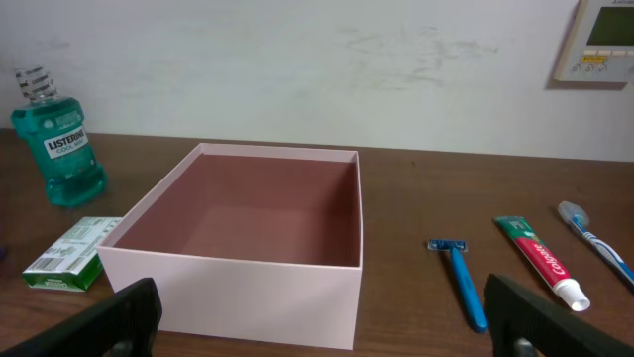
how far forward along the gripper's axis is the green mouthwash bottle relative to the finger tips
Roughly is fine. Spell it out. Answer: Thirty centimetres
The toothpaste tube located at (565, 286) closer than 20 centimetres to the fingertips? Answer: Nope
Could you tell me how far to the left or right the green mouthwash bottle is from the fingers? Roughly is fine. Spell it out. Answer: Left thirty-three centimetres
